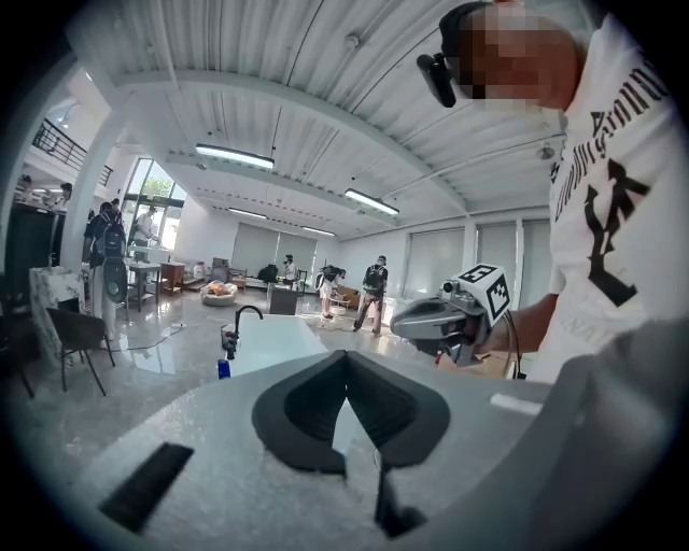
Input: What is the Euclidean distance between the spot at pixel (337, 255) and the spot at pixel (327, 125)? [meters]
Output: 4.41
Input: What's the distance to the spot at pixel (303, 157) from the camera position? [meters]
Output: 2.30
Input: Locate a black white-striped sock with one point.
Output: no black white-striped sock in this image
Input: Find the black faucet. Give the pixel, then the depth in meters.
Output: (237, 321), 1.12 m
